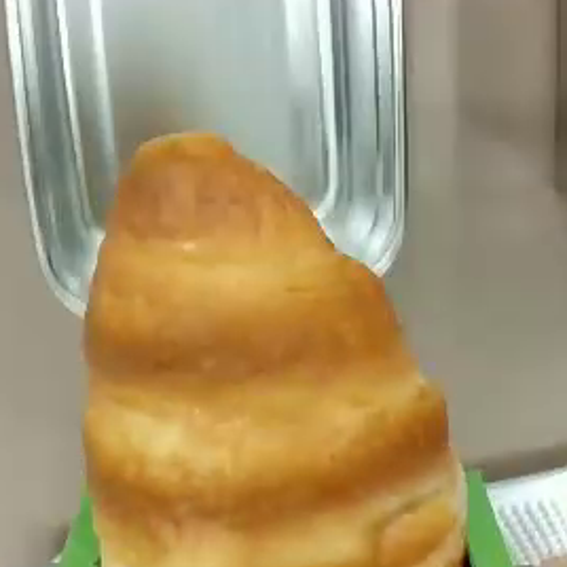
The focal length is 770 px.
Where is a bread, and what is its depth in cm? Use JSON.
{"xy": [265, 470], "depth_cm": 9.4}
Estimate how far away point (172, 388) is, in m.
0.097
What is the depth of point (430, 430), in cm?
10.6
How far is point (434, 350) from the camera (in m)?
0.354
